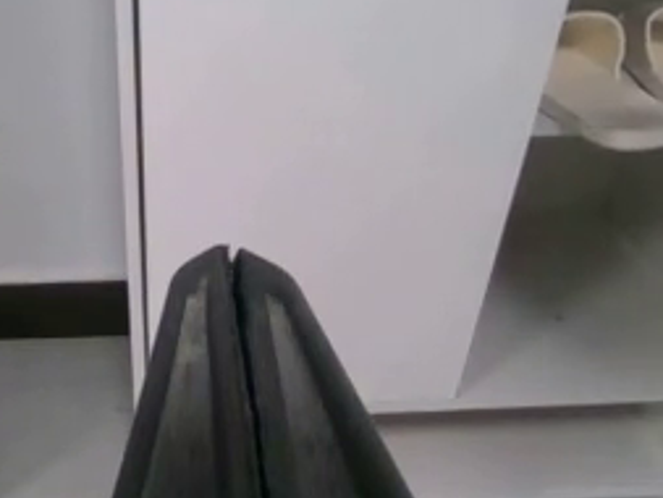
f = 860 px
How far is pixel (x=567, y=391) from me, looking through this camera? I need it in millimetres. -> approximately 750 mm
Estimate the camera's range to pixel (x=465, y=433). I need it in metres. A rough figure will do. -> approximately 0.84 m
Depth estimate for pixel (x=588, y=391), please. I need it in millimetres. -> approximately 753 mm
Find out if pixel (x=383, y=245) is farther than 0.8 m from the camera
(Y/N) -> N
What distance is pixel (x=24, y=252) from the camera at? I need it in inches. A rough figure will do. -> approximately 35 in
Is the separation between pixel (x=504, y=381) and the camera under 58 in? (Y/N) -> Y
